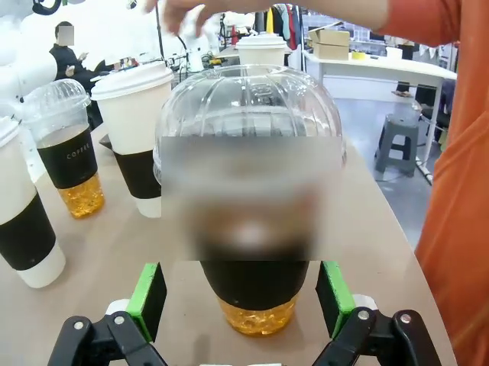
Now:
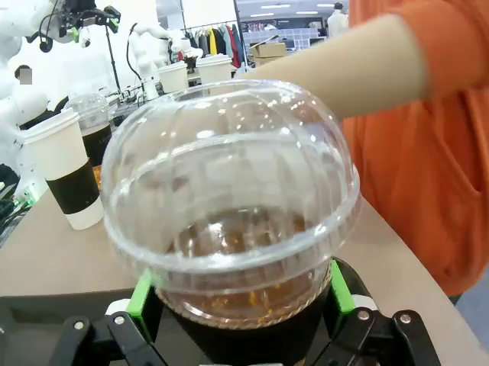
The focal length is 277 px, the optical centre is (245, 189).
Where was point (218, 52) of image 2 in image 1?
[274, 30]
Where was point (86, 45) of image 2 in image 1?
[132, 6]
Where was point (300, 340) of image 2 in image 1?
on the gripper
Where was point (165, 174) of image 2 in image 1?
moved
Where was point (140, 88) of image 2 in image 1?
[185, 57]
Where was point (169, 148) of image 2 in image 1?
moved
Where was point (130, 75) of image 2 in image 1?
[176, 43]
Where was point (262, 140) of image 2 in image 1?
moved
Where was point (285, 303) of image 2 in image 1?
moved
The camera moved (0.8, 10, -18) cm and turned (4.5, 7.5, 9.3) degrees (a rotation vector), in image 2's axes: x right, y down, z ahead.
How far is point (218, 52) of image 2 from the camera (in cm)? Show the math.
Match in image 1: (274, 30)
Lens distortion: too large to triangulate
Depth by eye ~ 377.2 cm
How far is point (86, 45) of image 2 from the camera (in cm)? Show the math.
Match in image 1: (132, 6)
Lens distortion: too large to triangulate
Depth by eye ~ 208.7 cm
